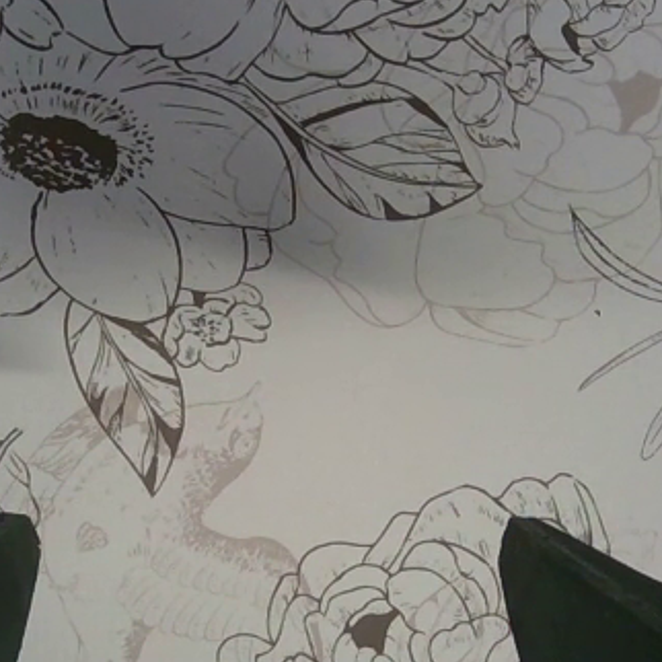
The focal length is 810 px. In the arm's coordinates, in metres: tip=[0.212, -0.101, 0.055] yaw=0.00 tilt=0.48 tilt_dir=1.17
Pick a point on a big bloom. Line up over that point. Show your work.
Big bloom: pixel (105, 179)
Where the gripper would land: (205, 418)
Offset right in the picture ≈ -0.019 m
Offset up in the picture ≈ 0.057 m
Picture right, in the arm's axes = (cos(yaw), sin(yaw)) = (cos(0.00), sin(0.00)) = (1.000, 0.000)
Picture up, in the arm's axes = (-sin(yaw), cos(yaw)) = (0.000, 1.000)
Move = offset right · picture right + offset up · picture up = -0.019 · (1.000, 0.000) + 0.057 · (0.000, 1.000) = (-0.019, 0.057) m
Target = tip + move = (0.212, -0.101) + (-0.019, 0.057) = (0.193, -0.044) m
Distance to move = √((-0.019)² + 0.057²) = 0.060 m
Lined up before the move (within 0.02 m)? 0.060 ≥ 0.02, so no
